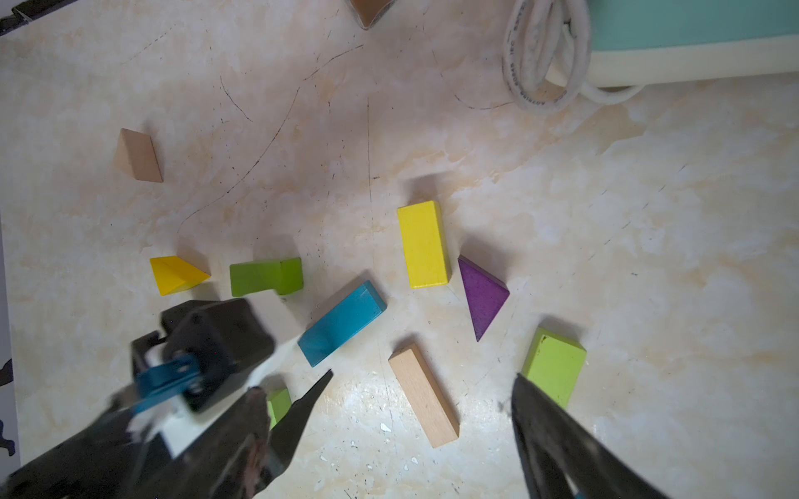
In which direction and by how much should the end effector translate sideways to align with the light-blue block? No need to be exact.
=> Something like 3 centimetres to the left.
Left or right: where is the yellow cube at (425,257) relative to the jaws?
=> From what I can see, right.
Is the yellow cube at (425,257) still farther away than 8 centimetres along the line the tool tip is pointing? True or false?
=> true
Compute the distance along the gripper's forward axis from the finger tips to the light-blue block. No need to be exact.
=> Roughly 13 centimetres ahead of the tips.
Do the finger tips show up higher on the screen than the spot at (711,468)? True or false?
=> True.
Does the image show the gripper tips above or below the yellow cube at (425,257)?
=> The gripper tips appear below the yellow cube at (425,257) in the image.
